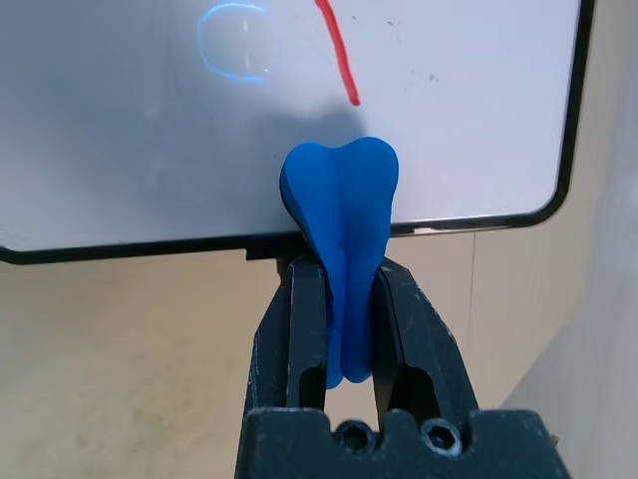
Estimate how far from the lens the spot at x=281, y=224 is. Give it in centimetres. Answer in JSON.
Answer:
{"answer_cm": 14.2}
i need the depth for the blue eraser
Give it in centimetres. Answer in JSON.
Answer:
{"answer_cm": 10.8}
